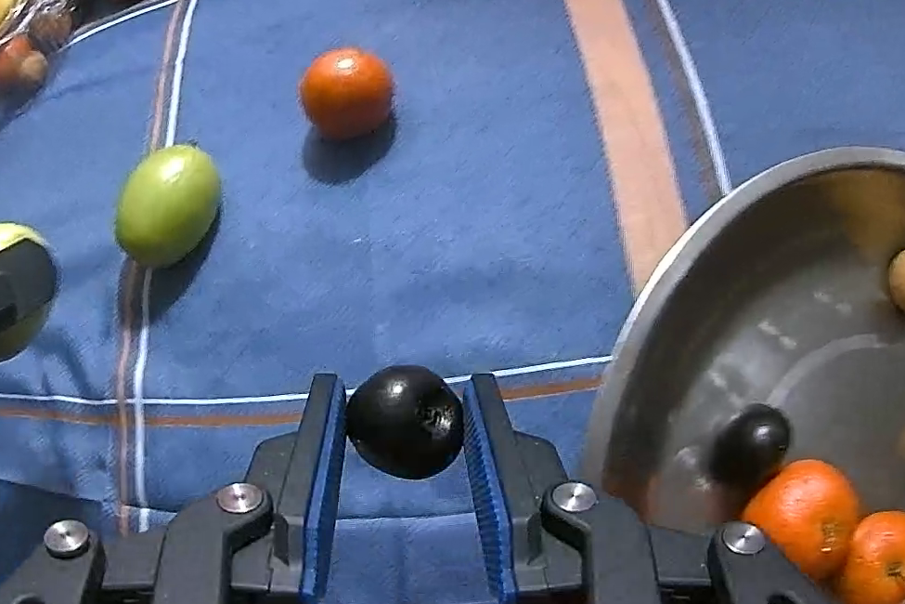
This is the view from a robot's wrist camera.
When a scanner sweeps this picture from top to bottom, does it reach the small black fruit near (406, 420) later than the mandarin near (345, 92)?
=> yes
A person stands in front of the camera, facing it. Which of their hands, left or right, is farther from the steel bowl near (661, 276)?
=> right
